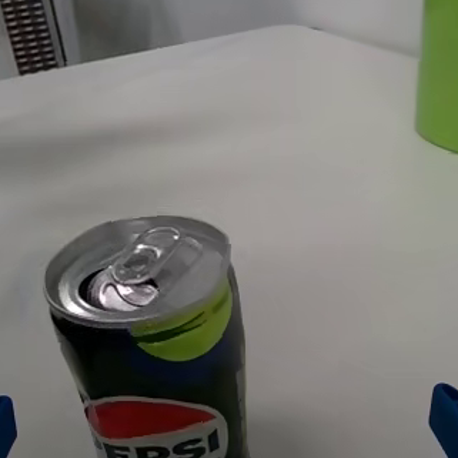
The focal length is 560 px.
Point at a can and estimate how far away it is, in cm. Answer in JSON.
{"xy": [153, 337], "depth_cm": 13.3}
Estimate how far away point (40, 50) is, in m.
2.713
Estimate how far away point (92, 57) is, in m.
2.463
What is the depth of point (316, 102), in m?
0.573
